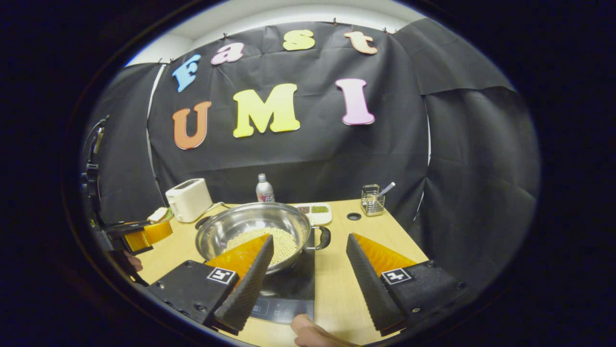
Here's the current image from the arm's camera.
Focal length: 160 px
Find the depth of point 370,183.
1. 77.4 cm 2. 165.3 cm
1

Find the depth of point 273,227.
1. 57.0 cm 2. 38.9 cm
2

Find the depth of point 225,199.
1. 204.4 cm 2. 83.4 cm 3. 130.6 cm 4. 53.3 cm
2

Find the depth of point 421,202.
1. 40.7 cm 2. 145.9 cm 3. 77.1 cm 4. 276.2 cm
3

